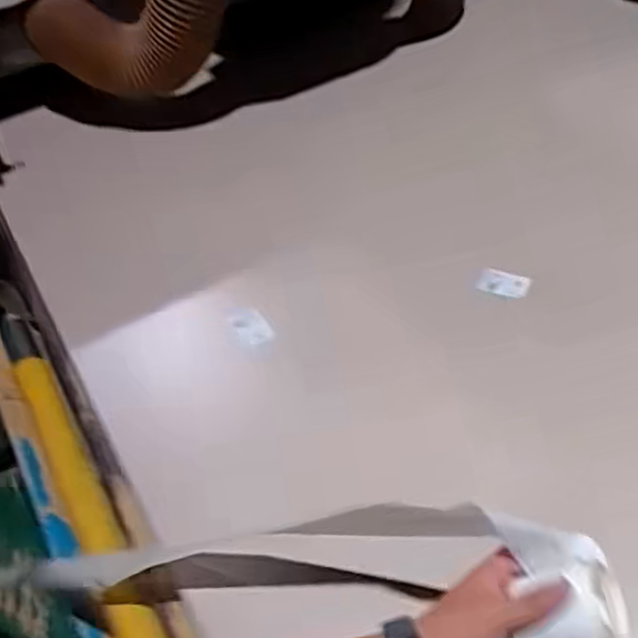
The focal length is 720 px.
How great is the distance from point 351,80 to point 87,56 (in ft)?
1.398

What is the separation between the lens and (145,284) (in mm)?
1484

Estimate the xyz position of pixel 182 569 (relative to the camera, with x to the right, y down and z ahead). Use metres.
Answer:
(-0.127, 0.236, 0.685)

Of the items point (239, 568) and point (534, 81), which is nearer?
point (239, 568)

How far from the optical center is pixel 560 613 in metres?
0.473

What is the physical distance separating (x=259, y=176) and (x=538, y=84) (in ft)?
1.695

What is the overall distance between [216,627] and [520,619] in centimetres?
32.2

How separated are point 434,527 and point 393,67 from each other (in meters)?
0.929

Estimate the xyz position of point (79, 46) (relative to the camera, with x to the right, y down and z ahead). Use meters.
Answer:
(-0.362, -0.415, 1.146)

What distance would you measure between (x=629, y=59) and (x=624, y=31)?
6.8cm

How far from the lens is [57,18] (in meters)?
1.128

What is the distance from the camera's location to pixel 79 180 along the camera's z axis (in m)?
1.344

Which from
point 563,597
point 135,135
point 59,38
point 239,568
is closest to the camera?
point 563,597

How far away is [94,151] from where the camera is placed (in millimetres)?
1308

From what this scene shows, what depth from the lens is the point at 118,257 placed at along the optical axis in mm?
1449

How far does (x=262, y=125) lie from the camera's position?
1261 mm

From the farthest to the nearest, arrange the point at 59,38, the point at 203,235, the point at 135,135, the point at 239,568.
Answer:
1. the point at 203,235
2. the point at 135,135
3. the point at 59,38
4. the point at 239,568

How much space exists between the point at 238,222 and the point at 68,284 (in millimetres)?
365

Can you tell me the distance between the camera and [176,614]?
69.7 cm

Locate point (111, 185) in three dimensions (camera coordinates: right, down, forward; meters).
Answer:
(-0.371, -0.240, 1.348)

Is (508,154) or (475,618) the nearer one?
(475,618)

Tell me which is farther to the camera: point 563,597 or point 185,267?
point 185,267

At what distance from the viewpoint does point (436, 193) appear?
1.260 m
